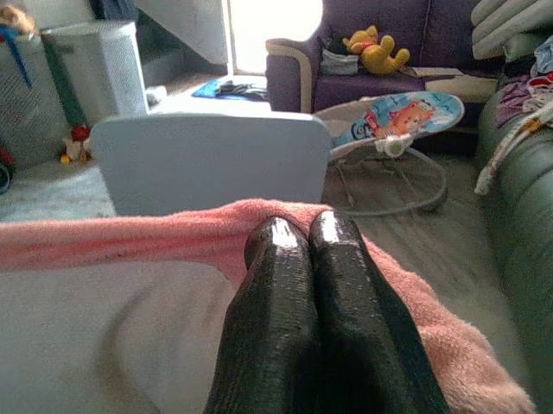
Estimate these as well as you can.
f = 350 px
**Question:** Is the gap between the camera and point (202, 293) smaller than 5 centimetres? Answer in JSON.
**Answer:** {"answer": false}

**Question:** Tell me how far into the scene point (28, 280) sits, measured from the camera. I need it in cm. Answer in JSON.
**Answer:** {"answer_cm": 11.7}

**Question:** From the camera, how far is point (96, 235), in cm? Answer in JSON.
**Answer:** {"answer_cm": 10.6}

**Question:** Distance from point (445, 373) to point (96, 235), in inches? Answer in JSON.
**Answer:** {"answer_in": 4.0}

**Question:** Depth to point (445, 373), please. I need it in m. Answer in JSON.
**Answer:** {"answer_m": 0.078}

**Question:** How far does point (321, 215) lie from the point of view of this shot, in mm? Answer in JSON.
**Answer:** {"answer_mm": 97}

